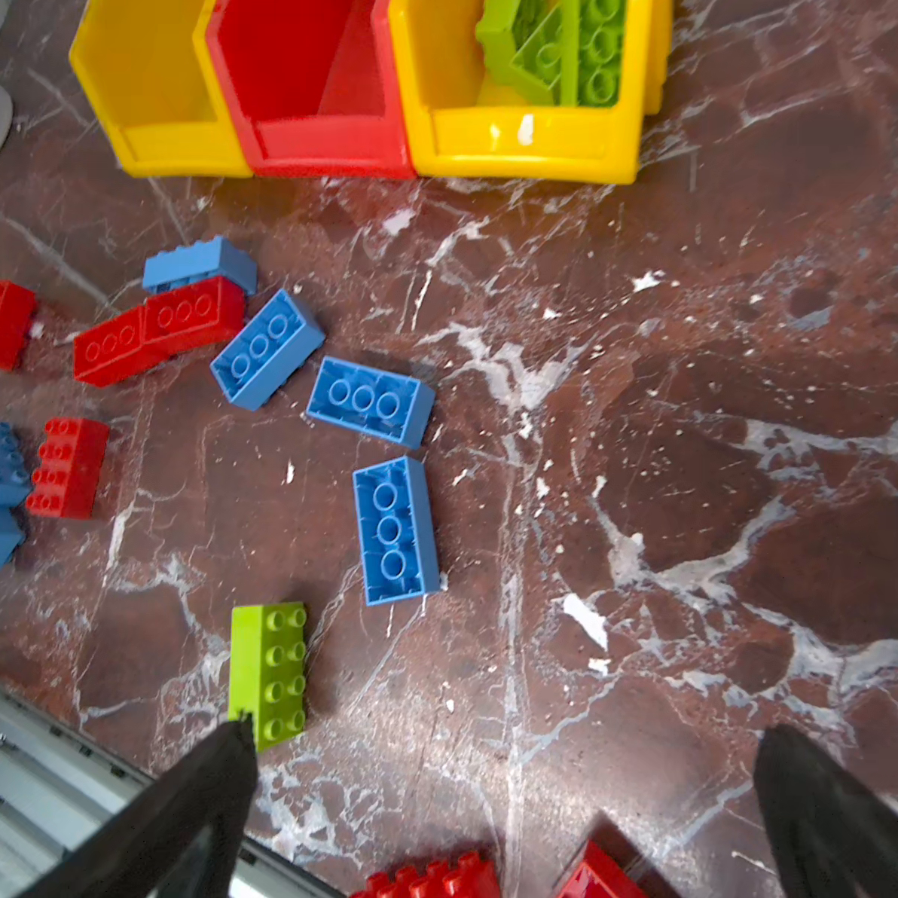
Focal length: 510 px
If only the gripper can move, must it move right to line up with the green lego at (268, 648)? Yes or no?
no

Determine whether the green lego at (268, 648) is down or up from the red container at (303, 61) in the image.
down

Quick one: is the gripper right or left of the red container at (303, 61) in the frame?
right

